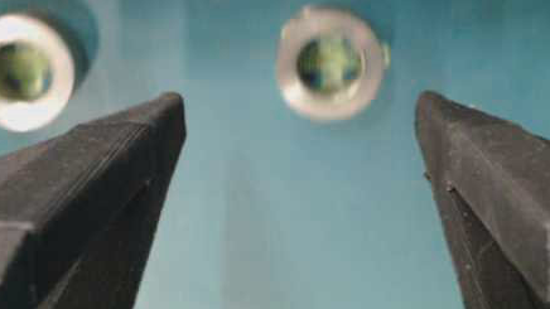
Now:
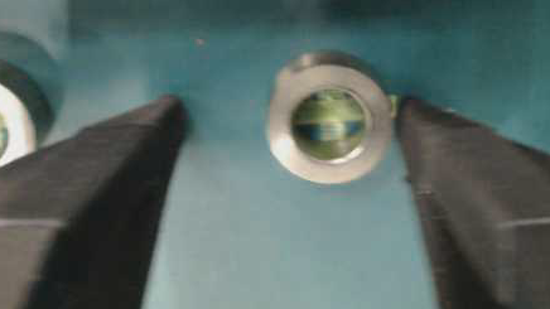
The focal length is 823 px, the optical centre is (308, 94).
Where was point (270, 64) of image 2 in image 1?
[280, 14]
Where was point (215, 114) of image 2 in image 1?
[230, 58]
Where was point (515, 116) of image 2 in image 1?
[490, 60]
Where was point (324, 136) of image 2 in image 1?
[325, 78]
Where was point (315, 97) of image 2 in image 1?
[318, 43]
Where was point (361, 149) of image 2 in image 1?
[356, 89]
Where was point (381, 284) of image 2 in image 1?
[375, 213]
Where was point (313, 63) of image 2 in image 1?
[316, 14]
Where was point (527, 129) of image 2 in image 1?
[501, 71]
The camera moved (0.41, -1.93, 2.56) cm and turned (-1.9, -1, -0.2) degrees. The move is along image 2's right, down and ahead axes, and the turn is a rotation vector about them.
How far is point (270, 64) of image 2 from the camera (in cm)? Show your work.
Match in image 1: (280, 14)
Lens distortion: small
With the camera's turn undone = (280, 14) rotated by (1.9, 1, 0.2) degrees = (295, -14)
Parallax in y = -14 - 64 = -78 px
Pixels from centre = -14 - 94 = -108 px
Depth = (focal length · move down - pixels from centre · move ahead) / parallax = (823 · (-1.93) - (-108) · 2.56) / (-78) = (-1588.39 - (-276.48)) / (-78) = -1311.91 / (-78) = 16.8 cm
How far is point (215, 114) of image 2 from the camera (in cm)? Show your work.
Match in image 1: (230, 58)
Lens distortion: small
With the camera's turn undone = (230, 58) rotated by (1.9, 1, 0.2) degrees = (245, 30)
Parallax in y = 30 - 114 = -84 px
Pixels from centre = 30 - 94 = -64 px
Depth = (focal length · move down - pixels from centre · move ahead) / parallax = (823 · (-1.93) - (-64) · 2.56) / (-84) = (-1588.39 - (-163.84)) / (-84) = -1424.55 / (-84) = 17.0 cm
